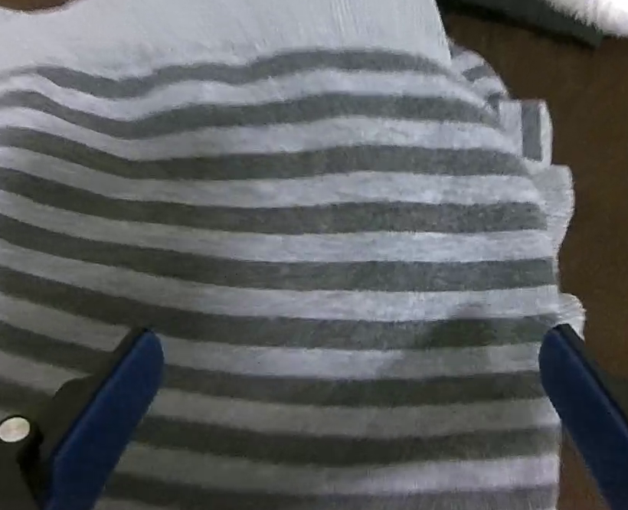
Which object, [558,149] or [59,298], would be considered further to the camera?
[558,149]

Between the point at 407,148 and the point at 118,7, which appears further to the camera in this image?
the point at 118,7

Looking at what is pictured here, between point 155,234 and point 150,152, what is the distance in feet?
0.095

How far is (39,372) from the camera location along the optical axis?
121 millimetres

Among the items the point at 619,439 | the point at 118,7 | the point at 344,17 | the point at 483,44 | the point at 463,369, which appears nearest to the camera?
the point at 619,439

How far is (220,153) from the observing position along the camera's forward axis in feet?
0.475

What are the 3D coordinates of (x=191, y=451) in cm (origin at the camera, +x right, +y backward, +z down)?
(-3.4, -12.1, 5.6)

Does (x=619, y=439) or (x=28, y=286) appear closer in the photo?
(x=619, y=439)

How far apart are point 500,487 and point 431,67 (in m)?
0.135

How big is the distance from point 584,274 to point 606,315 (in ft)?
0.066

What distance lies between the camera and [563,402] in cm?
9.4

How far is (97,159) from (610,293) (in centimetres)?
20.3

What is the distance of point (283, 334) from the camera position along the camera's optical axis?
0.131 meters

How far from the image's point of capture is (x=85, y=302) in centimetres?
13.2

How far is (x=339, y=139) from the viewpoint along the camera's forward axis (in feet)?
0.458

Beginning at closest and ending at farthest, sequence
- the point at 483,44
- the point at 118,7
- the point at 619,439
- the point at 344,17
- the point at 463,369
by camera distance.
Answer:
1. the point at 619,439
2. the point at 463,369
3. the point at 344,17
4. the point at 118,7
5. the point at 483,44

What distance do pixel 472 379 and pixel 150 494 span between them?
97mm

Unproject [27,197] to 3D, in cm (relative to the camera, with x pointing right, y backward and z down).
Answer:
(-9.8, -13.8, -1.6)

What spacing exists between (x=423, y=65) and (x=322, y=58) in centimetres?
3.4

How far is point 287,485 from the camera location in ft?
0.392

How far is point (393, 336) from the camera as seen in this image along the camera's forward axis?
0.423 ft

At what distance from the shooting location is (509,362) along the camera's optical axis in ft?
0.409

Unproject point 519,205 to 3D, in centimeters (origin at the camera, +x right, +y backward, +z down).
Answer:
(6.1, -13.1, -1.4)
